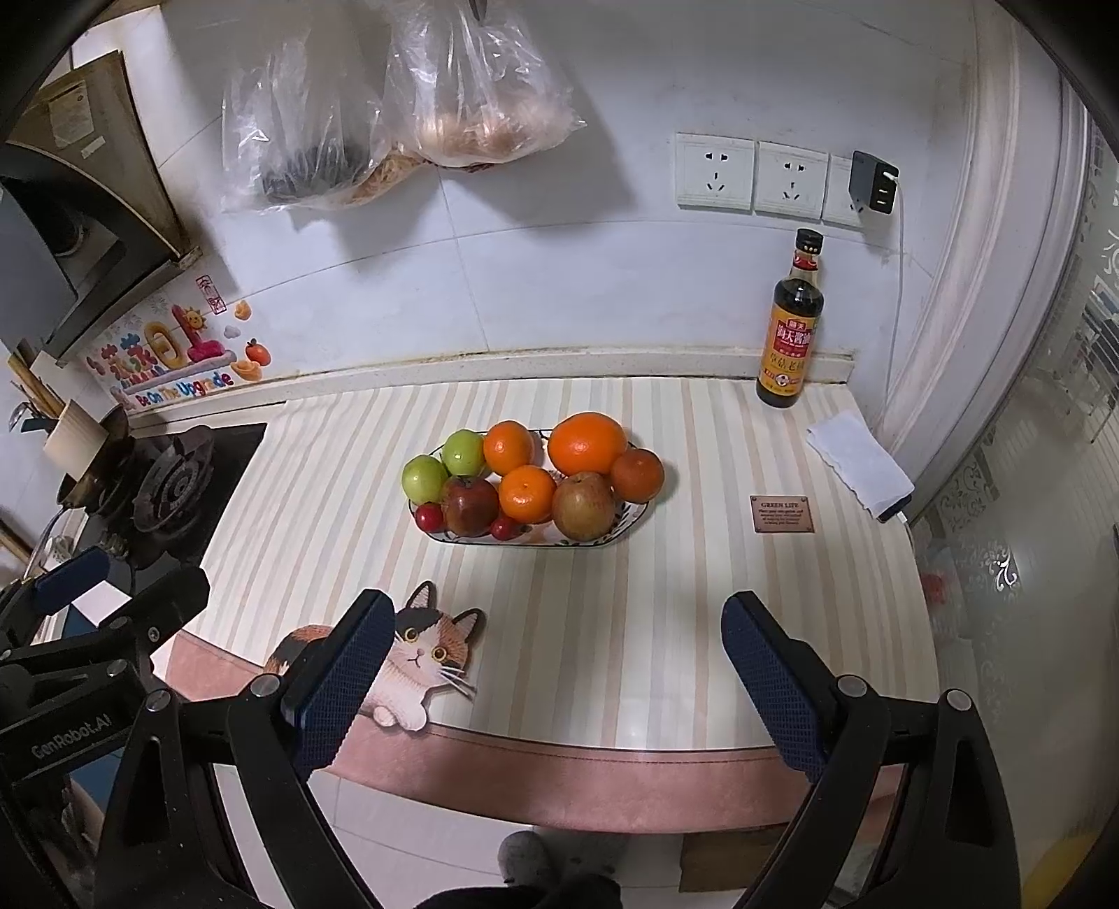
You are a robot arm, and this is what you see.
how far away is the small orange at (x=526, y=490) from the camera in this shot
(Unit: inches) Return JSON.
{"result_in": 17.4}
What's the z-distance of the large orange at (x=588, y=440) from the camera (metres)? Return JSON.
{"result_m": 0.443}
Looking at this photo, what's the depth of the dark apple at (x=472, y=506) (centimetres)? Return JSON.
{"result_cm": 43.0}
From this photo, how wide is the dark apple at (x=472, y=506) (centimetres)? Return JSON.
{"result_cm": 5.9}
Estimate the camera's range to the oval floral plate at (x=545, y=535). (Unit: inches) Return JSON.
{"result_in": 17.9}
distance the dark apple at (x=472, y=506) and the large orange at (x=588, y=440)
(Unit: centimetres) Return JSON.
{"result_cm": 13.6}
